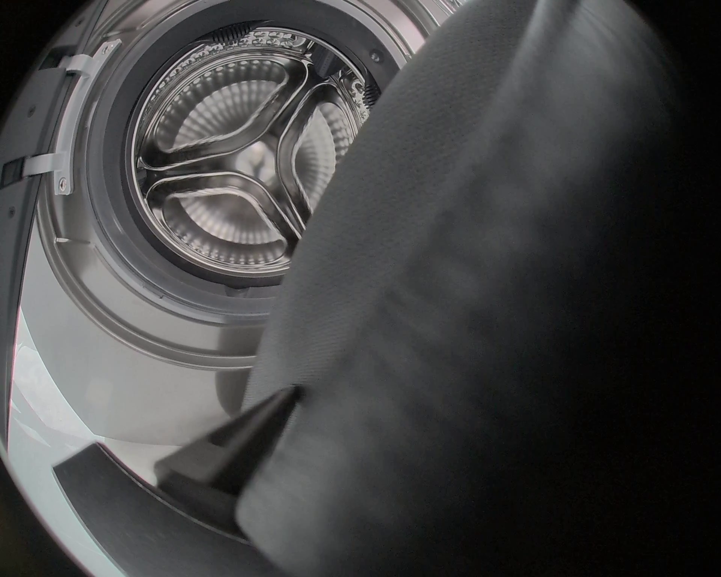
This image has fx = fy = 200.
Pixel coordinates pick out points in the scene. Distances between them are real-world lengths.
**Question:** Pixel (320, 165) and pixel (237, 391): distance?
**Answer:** A string stretched from pixel (320, 165) to pixel (237, 391) would measure 468mm.

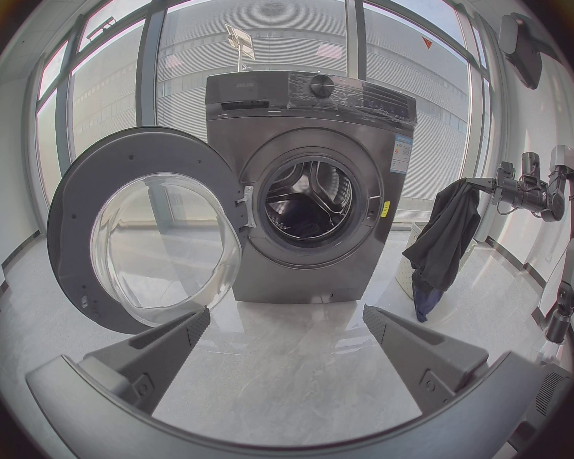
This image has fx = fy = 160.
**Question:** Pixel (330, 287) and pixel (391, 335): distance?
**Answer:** A string stretched from pixel (330, 287) to pixel (391, 335) would measure 619mm.

